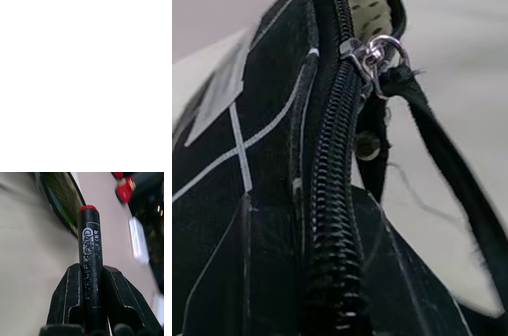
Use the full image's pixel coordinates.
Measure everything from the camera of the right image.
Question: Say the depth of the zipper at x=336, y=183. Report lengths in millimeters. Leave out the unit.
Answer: 79

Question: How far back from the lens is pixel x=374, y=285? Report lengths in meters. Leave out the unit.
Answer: 0.068

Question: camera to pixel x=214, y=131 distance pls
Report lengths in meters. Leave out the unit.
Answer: 0.142

